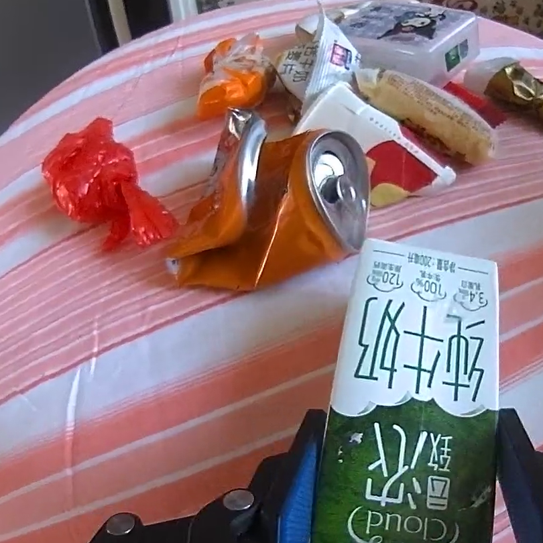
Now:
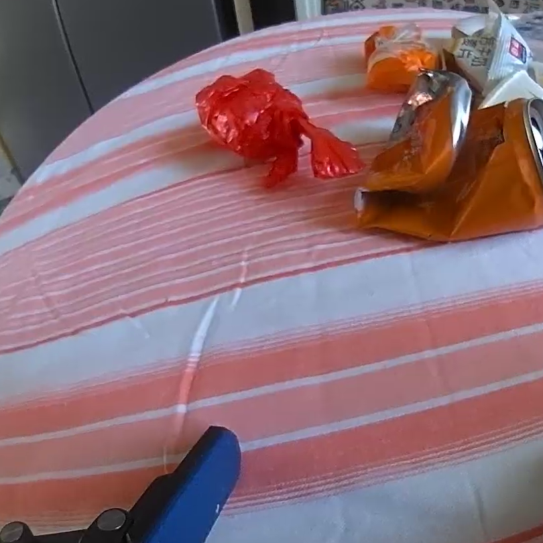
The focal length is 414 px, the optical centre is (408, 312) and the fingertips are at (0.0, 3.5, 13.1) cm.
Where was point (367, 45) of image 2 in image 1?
[206, 63]
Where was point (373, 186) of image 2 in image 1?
[178, 254]
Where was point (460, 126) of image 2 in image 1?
[248, 182]
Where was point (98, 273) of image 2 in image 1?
out of view
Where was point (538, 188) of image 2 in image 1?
[325, 231]
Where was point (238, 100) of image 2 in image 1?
[74, 168]
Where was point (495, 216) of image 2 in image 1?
[290, 261]
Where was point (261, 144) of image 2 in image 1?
[96, 211]
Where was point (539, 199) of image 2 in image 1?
[327, 241]
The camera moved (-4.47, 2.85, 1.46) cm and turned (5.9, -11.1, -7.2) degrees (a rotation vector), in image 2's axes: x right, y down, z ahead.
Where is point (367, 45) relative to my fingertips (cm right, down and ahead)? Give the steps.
Same point in image 1: (206, 63)
Lens distortion: too large to triangulate
Estimated depth ≈ 25.6 cm
Right of the camera ≈ -3.1 cm
Down from the camera ≈ -19.5 cm
From the fingertips = (right, down, depth) - fingertips = (-3.1, -19.5, 25.6) - (0.0, 3.5, 13.1) = (-3.1, -23.0, 12.5) cm
Between the fingers? no
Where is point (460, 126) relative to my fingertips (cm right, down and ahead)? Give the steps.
Same point in image 1: (248, 182)
Lens distortion: too large to triangulate
Estimated depth ≈ 13.8 cm
Right of the camera ≈ 1.9 cm
Down from the camera ≈ -6.7 cm
From the fingertips = (right, down, depth) - fingertips = (1.9, -6.7, 13.8) - (0.0, 3.5, 13.1) = (1.9, -10.2, 0.7) cm
Between the fingers? no
